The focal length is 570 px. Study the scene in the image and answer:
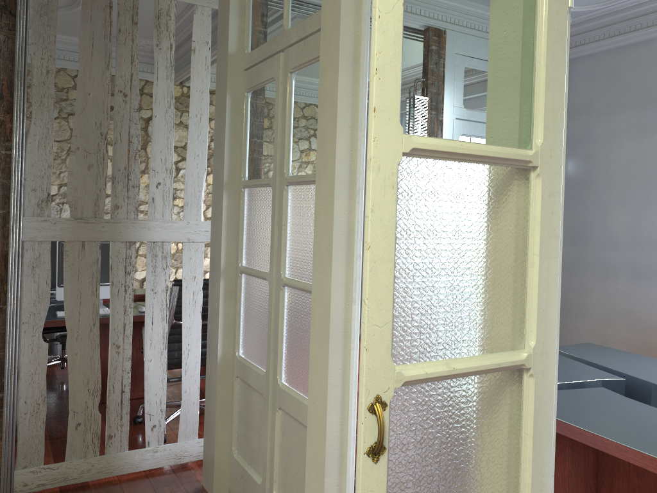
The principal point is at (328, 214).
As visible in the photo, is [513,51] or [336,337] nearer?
[513,51]

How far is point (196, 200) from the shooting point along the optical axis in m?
3.23

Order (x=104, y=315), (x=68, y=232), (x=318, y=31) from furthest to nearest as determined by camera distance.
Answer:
(x=104, y=315), (x=68, y=232), (x=318, y=31)

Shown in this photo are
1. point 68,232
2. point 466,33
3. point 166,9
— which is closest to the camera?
point 466,33

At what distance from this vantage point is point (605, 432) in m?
2.18

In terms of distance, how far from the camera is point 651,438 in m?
2.14

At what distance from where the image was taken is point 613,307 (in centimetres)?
423

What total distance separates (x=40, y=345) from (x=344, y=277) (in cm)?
181

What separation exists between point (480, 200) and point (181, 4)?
12.4ft

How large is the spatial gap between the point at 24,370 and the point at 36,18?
5.72 ft

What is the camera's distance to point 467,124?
3.72ft

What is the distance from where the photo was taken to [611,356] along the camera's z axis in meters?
3.43

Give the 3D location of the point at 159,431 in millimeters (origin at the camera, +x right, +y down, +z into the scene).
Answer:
(-939, 1201, 3155)

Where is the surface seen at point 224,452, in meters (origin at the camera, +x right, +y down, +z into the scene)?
(-0.53, 1.21, 2.89)

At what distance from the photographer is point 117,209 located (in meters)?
3.02

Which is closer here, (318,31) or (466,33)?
(466,33)

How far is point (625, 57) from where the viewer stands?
13.8 feet

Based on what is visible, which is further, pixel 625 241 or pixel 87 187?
pixel 625 241

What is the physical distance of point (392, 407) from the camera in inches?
41.5

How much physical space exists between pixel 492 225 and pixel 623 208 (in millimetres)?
3518

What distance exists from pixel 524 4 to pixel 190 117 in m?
2.33

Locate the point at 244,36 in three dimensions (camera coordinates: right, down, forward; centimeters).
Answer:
(-43, -91, 290)

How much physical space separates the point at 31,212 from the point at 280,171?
1307 mm
